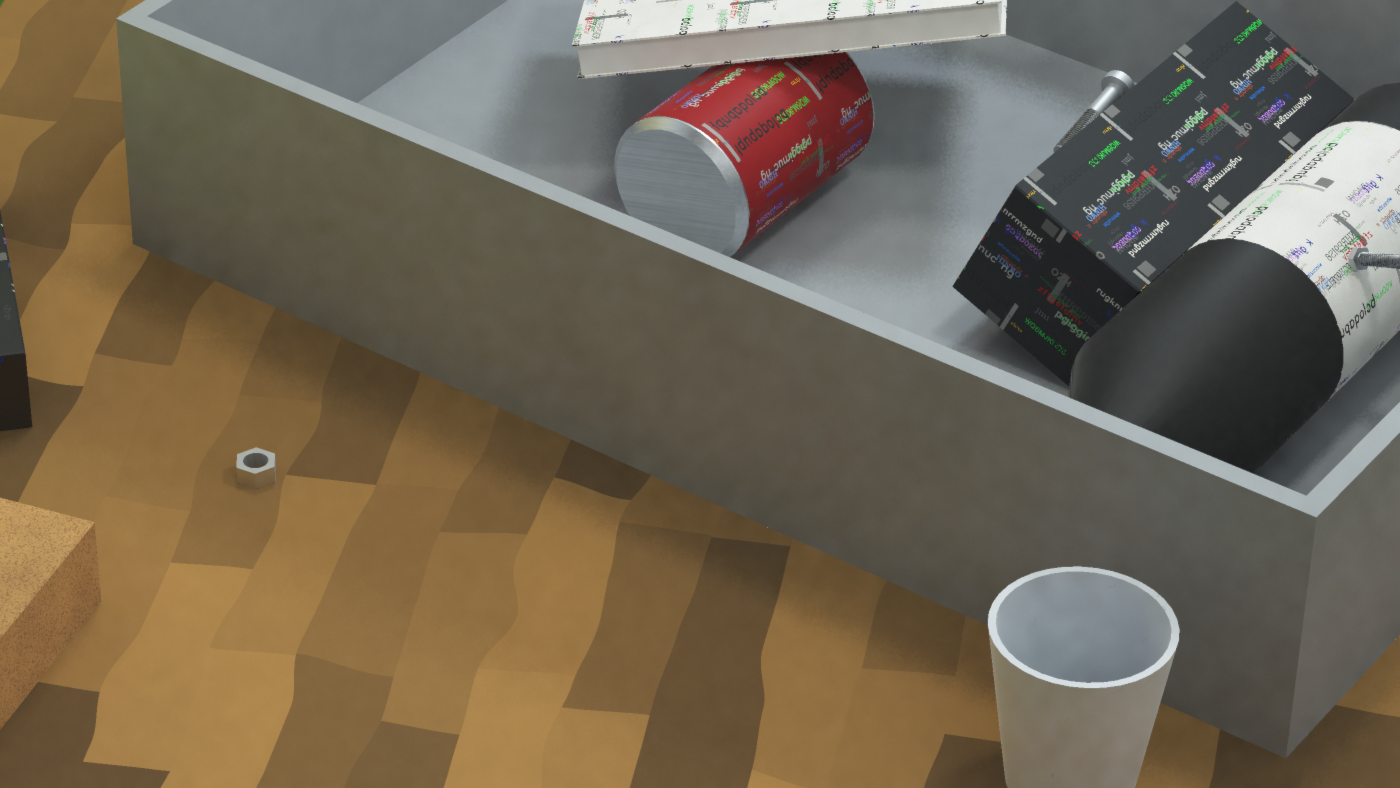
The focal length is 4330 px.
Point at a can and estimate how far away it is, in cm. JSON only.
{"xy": [743, 146], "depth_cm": 192.8}
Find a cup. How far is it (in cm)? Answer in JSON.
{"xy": [1078, 676], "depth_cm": 169.4}
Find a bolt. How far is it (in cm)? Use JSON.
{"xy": [1110, 96], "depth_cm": 193.3}
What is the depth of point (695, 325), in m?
1.782
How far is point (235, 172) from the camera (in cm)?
190.9
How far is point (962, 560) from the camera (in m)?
1.756
